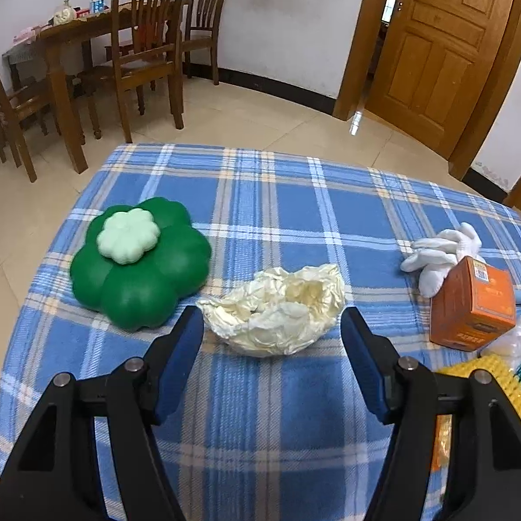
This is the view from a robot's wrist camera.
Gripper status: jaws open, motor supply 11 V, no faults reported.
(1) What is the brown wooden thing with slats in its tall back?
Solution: A wooden chair
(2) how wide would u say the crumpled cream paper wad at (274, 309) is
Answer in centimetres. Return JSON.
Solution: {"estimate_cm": 4.2}
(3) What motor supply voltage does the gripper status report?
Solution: The motor supply is reported as 11 V.
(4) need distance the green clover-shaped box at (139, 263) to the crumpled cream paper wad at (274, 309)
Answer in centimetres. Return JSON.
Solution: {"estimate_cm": 8.2}
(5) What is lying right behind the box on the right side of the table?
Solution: It is a white glove.
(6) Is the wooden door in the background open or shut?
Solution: The wooden door is partly open.
